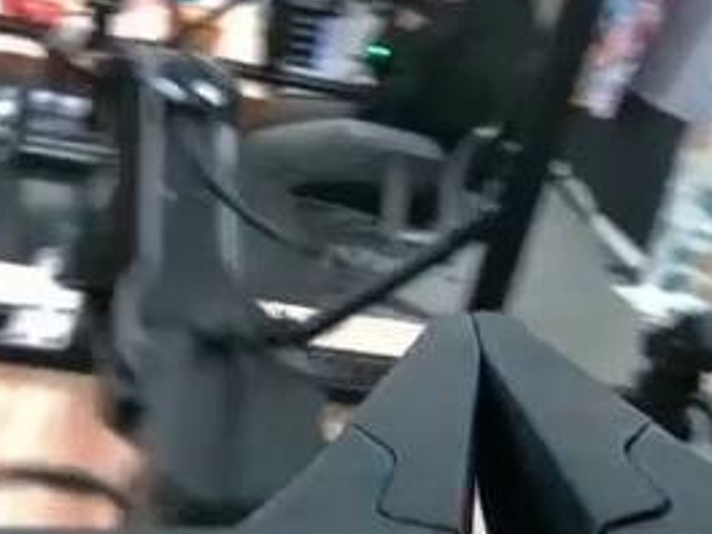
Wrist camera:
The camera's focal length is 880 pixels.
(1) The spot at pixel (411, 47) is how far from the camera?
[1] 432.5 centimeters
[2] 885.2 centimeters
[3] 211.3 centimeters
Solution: [3]
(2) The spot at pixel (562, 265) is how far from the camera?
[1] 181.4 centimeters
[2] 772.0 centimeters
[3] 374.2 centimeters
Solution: [3]
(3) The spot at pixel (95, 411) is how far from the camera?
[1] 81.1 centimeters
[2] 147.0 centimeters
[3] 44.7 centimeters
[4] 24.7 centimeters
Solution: [1]
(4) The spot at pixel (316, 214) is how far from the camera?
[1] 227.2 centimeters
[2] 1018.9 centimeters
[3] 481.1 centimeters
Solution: [1]
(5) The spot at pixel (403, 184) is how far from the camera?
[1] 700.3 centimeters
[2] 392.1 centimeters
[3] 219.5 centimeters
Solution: [3]
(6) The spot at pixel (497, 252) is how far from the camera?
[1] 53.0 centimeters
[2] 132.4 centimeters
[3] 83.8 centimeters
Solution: [3]
